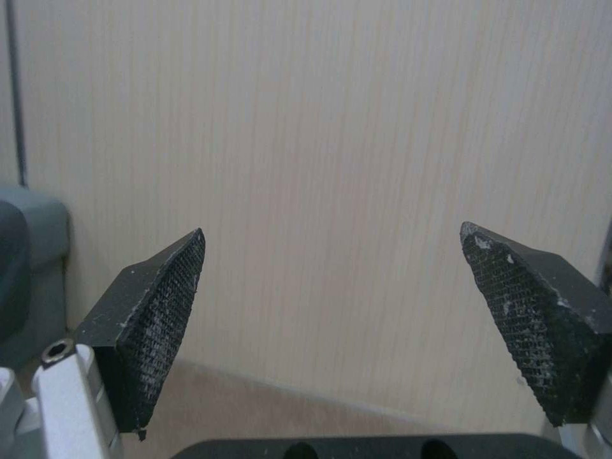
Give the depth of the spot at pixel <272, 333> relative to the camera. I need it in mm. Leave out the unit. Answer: 686
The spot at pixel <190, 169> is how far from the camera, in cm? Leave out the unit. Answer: 63.9
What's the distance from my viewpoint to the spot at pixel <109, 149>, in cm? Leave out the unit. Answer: 63.8
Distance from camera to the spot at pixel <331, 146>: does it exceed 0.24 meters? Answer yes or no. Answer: Yes
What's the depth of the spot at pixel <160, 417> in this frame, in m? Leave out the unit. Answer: 0.595
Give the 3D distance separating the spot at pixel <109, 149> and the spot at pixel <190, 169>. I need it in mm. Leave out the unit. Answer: 172
